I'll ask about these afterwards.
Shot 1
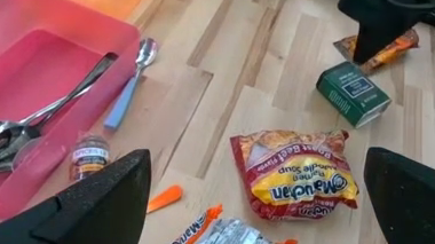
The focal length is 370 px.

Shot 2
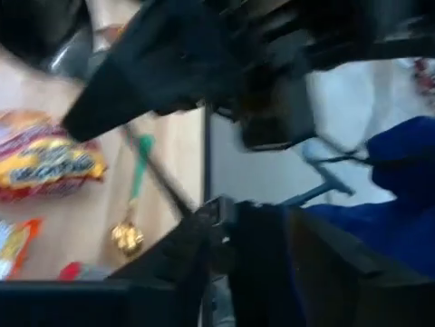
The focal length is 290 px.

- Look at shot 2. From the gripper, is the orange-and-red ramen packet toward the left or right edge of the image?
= left
